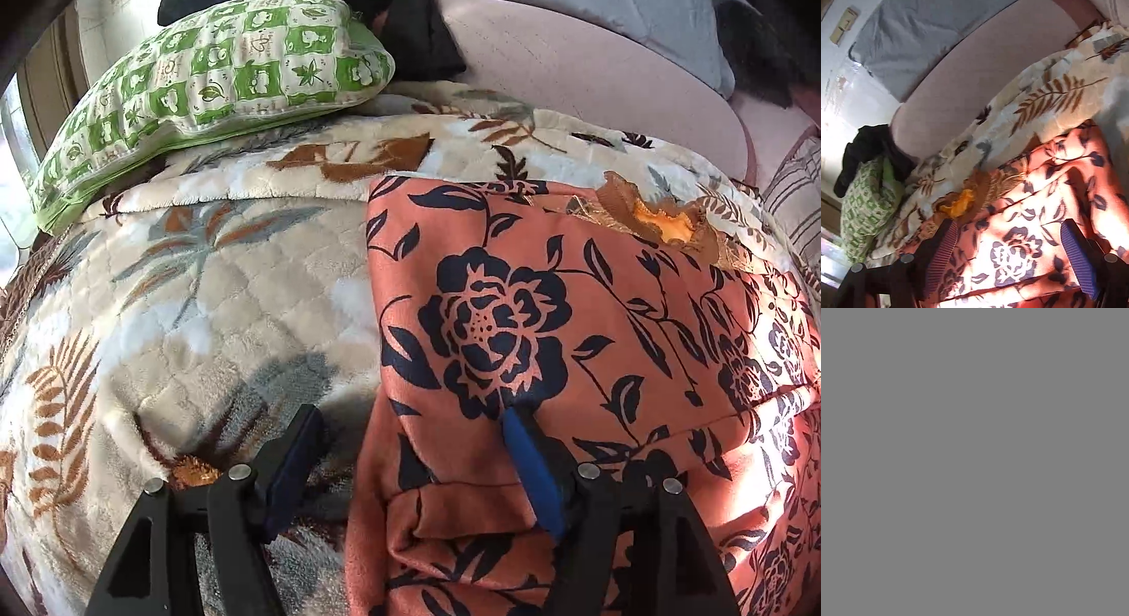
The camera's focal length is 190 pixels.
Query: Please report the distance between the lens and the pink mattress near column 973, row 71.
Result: Maybe 45.0 cm.
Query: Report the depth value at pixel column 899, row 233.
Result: It's roughly 47.9 cm from the lens.
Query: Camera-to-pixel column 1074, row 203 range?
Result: The camera is 16.5 cm from pixel column 1074, row 203.
